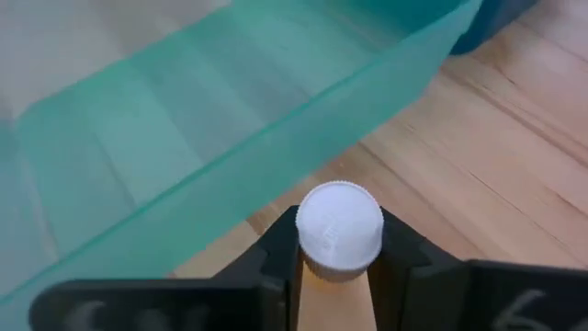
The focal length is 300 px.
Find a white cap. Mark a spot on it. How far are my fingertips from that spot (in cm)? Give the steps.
Where the fingertips would meet: pixel (324, 217), depth: about 10.9 cm
White cap: pixel (340, 217), depth: about 8.4 cm
Forward = object depth - fingertip depth = 8.4 - 10.9 = -2.5 cm
Right of the fingertips: about 0.2 cm
Down from the fingertips: about -0.4 cm
Straight-line distance = sqrt(forward^2 + right^2 + down^2) = sqrt((-2.5)^2 + 0.2^2 + (-0.4)^2) = 2.5 cm
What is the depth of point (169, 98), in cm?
21.5
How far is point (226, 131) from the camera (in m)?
0.198
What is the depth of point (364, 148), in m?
0.189
